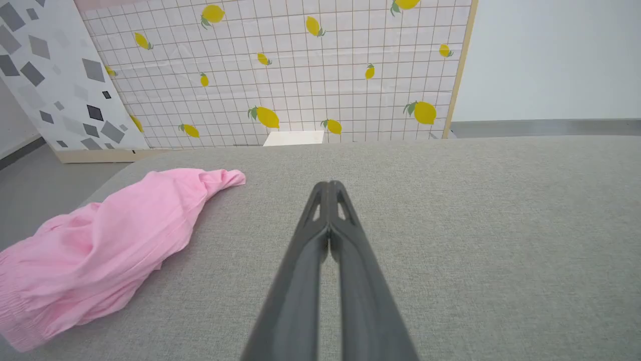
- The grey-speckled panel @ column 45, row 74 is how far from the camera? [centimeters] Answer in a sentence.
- It's roughly 83.0 cm from the lens.
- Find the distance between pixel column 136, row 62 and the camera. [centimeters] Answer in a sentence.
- It's 79.0 cm away.
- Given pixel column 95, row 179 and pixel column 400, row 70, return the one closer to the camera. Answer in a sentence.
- It's pixel column 400, row 70.
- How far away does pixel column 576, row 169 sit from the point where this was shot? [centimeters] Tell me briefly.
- 32.4 cm from the camera.
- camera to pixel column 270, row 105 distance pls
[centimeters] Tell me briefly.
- Looks like 84.7 cm.
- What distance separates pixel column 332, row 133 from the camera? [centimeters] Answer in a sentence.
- It's roughly 88.9 cm from the lens.
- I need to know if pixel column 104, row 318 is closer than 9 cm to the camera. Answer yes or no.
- no
